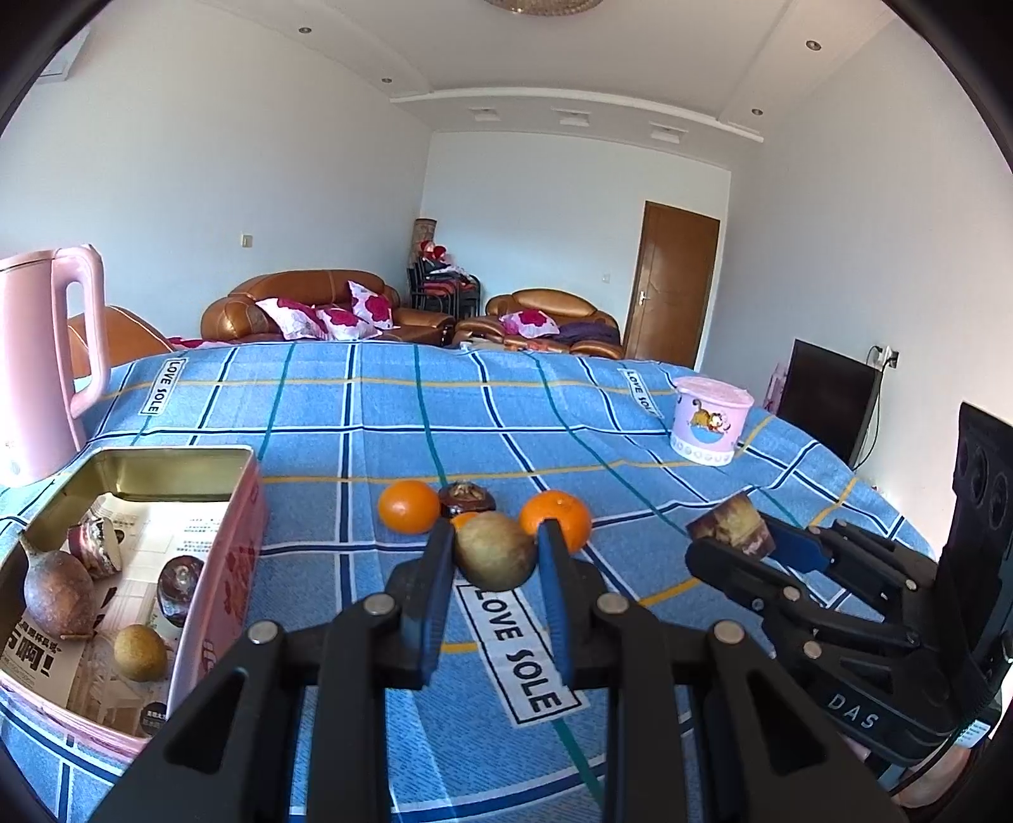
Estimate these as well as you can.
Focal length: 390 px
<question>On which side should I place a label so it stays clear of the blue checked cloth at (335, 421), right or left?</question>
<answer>right</answer>
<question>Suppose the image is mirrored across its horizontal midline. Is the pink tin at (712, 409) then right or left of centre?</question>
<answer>right</answer>
